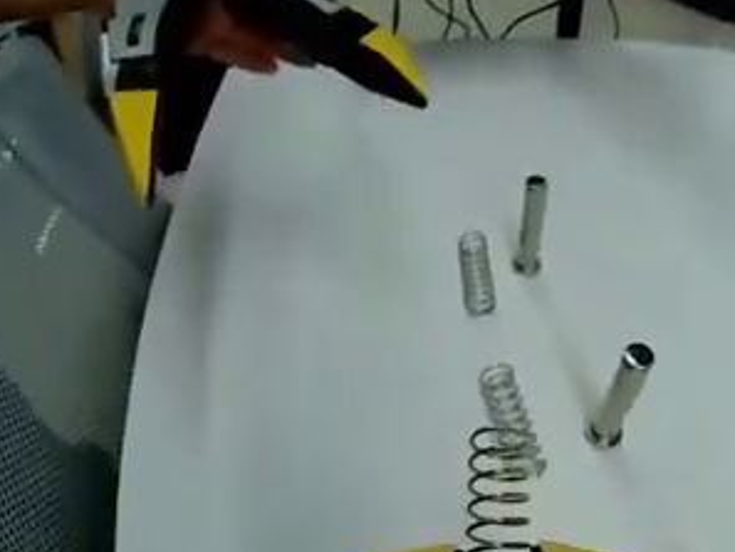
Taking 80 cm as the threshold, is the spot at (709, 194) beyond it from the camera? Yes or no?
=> no
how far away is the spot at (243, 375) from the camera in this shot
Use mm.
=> 255 mm
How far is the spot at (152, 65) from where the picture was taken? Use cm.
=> 20.3 cm
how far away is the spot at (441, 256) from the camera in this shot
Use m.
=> 0.303 m
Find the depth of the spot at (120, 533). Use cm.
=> 19.7 cm
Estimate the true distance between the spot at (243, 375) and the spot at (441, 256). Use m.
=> 0.130 m
